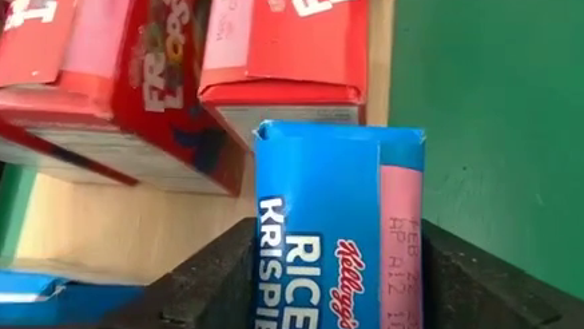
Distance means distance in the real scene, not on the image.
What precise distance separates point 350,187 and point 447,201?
18.3 cm

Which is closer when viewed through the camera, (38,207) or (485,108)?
(38,207)

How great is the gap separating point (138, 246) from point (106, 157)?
8.2 cm

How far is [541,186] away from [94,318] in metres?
0.238

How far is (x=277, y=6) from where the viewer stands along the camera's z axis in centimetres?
10.8

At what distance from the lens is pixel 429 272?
90mm

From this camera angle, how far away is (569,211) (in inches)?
9.43

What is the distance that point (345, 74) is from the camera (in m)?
0.103

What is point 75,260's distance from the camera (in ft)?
0.752

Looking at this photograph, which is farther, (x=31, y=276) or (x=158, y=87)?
(x=158, y=87)

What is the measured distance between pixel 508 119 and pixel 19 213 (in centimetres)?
32.3

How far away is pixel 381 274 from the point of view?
8.6cm

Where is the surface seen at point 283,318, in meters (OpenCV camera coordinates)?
(-0.002, 0.030, 0.086)

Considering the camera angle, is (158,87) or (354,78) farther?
(158,87)

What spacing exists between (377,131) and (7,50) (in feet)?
0.326

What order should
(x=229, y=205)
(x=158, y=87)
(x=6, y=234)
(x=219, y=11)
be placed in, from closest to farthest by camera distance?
(x=219, y=11), (x=158, y=87), (x=229, y=205), (x=6, y=234)

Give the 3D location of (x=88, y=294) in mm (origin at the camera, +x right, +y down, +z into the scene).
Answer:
(-52, 34, 112)

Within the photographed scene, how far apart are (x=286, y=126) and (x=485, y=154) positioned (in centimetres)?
19.8

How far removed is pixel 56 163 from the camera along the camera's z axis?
18.7 centimetres

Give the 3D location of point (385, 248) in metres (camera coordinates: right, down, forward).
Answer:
(0.019, 0.017, 0.087)

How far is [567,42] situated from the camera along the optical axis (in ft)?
0.868

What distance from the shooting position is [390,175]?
8.9 centimetres

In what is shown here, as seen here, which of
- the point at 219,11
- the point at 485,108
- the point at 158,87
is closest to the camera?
the point at 219,11
